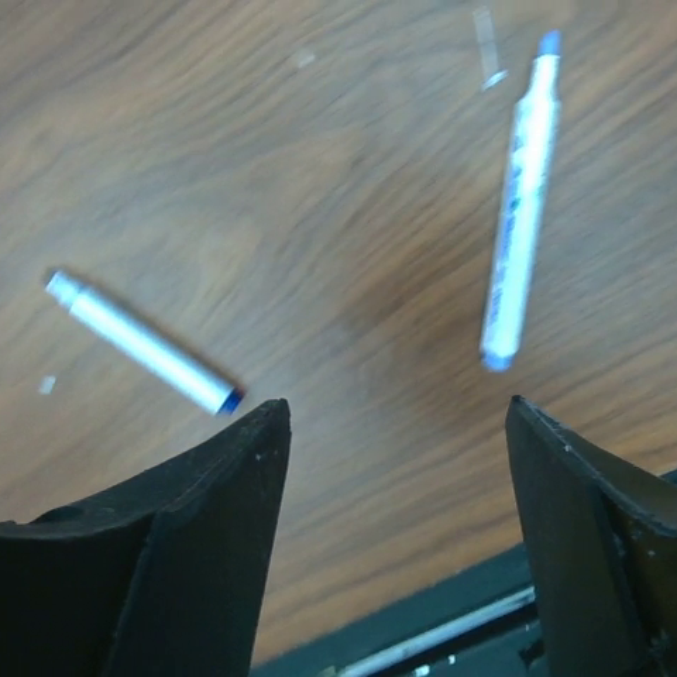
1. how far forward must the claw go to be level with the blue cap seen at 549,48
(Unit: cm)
10.9 cm
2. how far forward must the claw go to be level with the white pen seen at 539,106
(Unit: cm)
9.8 cm
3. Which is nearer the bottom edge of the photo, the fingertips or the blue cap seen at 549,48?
the fingertips
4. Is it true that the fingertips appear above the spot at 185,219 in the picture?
no
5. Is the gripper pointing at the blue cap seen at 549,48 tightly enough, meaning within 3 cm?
no
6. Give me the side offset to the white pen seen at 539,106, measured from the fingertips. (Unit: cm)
right by 4.7 cm
